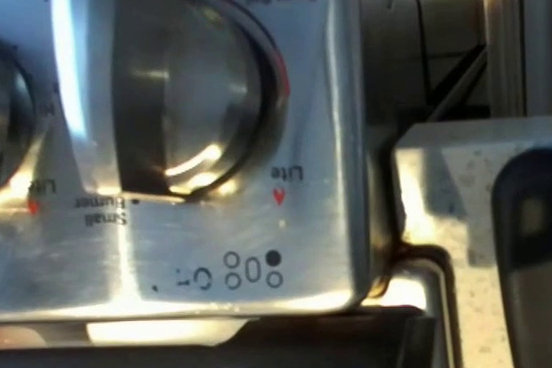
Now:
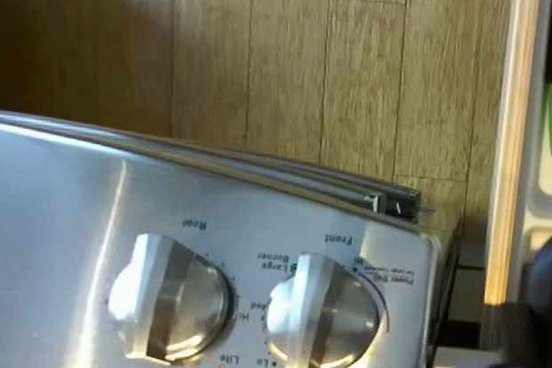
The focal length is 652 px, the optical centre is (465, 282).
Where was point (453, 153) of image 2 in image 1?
out of view
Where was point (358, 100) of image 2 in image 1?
out of view
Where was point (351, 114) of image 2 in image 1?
out of view
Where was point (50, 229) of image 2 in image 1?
out of view
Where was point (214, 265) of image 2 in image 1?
out of view
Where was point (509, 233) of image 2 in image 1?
out of view
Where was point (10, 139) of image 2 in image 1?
out of view
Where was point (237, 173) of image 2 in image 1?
out of view
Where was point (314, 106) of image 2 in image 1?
out of view
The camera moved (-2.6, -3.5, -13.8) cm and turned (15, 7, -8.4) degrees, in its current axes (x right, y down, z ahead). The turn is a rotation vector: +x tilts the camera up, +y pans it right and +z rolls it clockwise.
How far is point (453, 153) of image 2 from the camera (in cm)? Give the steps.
In image 1: out of view, so can't triangulate
Estimated depth ≈ 120.6 cm
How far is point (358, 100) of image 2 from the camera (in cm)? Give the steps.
In image 1: out of view, so can't triangulate
Estimated depth ≈ 120.0 cm
